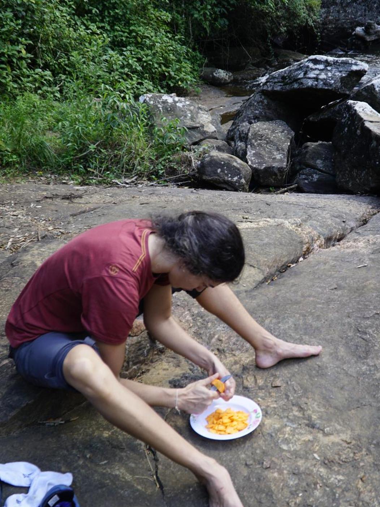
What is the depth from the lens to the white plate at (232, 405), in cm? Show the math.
Edge pixels: (190, 426), (262, 412)
True size across the view: about 26.2 cm
Apparent size = sqrt((262 - 190)^2 + (426 - 412)^2) = 73 px
Focal length: about 530 px
Distance from the camera = focal length * true size / apparent size = 530 * 26.2 / 73 = 190.2 cm
